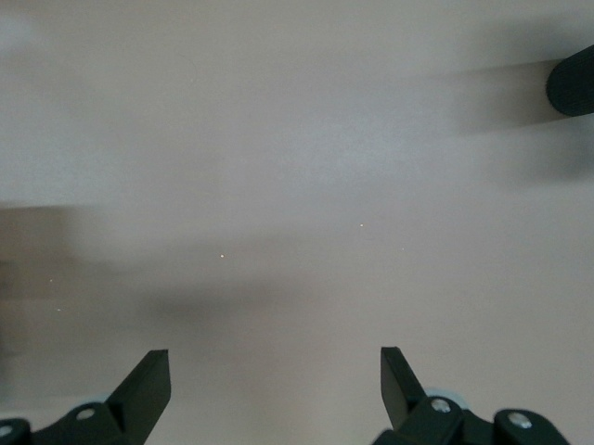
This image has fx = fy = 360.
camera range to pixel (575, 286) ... 61.7 centimeters
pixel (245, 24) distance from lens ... 58.4 centimeters
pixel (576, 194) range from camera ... 60.1 centimeters
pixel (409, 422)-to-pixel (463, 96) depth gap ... 49.1 centimeters
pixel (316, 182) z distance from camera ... 60.9 centimeters
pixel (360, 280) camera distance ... 62.5 centimeters
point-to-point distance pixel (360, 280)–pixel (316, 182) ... 18.7 centimeters
